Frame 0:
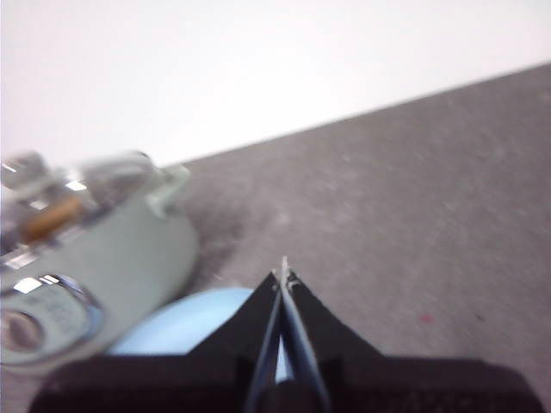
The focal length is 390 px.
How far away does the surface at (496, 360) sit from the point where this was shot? About 25.7 cm.
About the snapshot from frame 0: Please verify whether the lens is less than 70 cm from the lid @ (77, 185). yes
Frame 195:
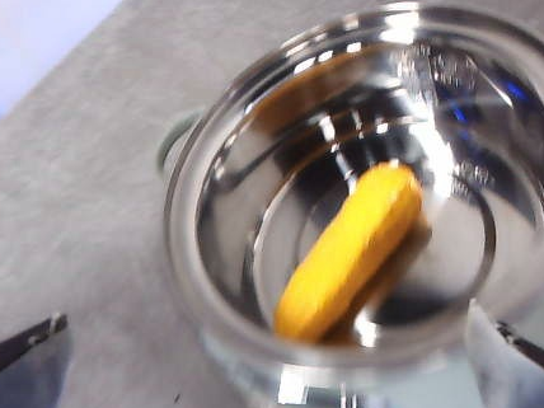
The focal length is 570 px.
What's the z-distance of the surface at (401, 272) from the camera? 37.2 cm, roughly.
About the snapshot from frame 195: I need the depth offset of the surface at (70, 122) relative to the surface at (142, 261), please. 16.4 cm farther.
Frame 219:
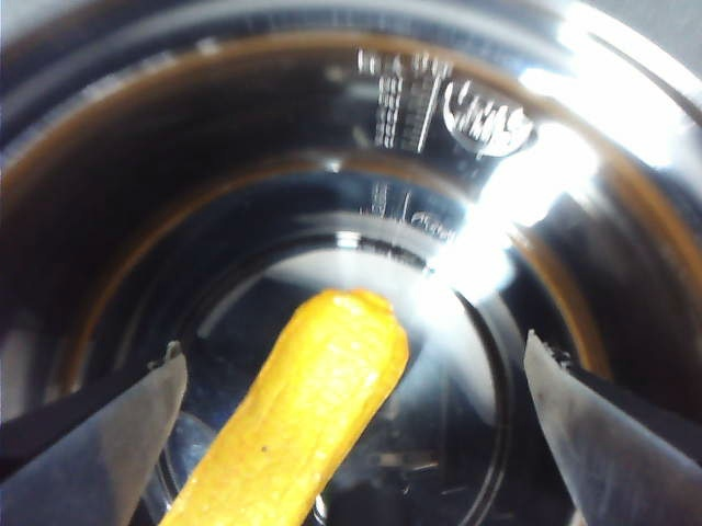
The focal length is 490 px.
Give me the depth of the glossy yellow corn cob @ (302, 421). 14.4 cm.
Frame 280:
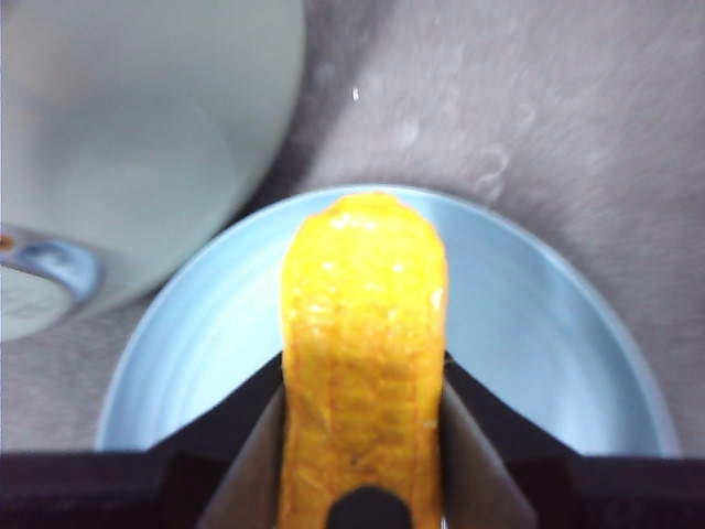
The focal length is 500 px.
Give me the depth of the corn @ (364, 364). It's 9.5 cm away.
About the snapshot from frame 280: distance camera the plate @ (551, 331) Looks like 17.3 cm.
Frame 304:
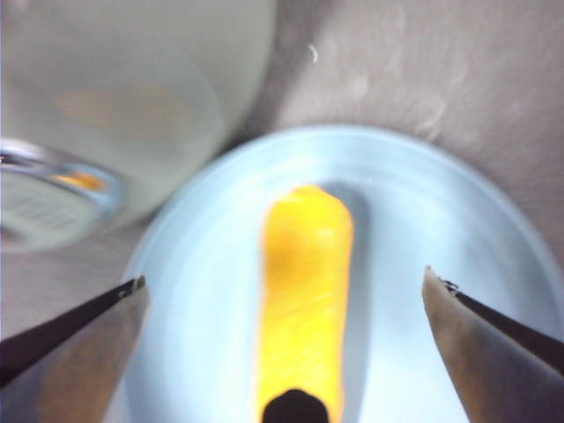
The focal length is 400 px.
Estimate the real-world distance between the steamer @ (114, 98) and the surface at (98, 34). 2.3 cm
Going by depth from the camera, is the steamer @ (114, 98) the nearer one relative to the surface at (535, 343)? no
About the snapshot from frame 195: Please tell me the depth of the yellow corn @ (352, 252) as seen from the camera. The depth is 33.8 cm.
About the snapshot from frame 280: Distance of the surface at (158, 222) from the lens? That's 18.2 cm.
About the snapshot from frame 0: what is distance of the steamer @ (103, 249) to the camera About 34.8 cm.
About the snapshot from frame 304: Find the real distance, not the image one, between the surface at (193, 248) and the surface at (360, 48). Close to 14.6 cm.
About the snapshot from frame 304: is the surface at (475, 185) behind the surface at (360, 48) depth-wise no
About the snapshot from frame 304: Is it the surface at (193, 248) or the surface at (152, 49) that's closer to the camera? Should be the surface at (152, 49).
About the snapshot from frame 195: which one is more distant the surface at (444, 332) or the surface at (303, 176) That would be the surface at (303, 176).
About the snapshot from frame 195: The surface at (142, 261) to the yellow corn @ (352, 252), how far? Roughly 24.2 cm.
